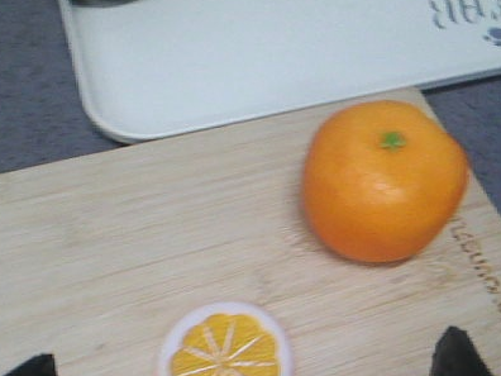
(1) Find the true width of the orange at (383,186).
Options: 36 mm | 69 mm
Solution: 69 mm
